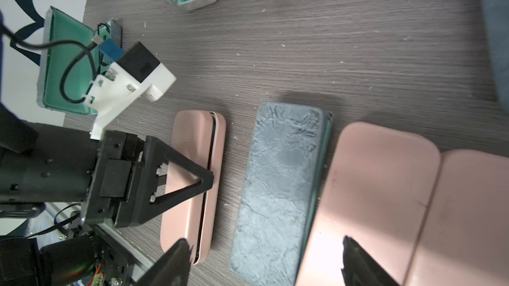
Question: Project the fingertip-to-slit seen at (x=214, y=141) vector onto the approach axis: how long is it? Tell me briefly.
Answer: Looks like 135 mm.

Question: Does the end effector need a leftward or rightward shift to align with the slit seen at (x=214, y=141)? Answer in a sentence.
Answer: It's left for the slit seen at (x=214, y=141).

